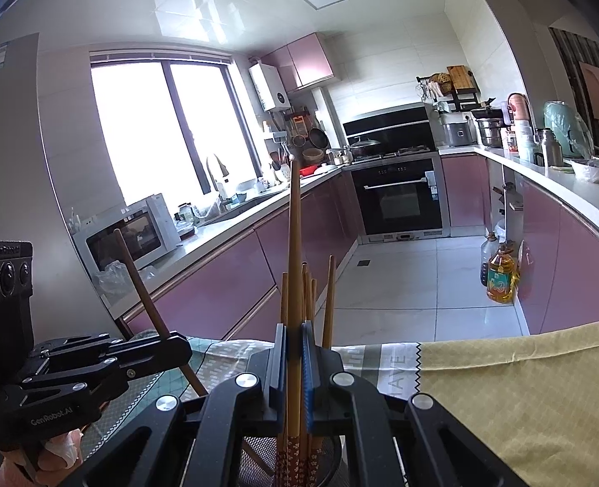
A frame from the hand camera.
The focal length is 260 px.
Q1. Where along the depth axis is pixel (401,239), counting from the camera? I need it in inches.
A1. About 91.7 in.

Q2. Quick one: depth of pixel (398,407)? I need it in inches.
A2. About 2.6 in.

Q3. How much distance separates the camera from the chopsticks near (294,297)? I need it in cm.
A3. About 11.5 cm.

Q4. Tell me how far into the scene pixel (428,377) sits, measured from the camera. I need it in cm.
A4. About 24.5 cm.

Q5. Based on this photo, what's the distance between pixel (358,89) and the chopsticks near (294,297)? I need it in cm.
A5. About 290.3 cm.

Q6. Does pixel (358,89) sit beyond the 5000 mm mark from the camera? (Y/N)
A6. N.

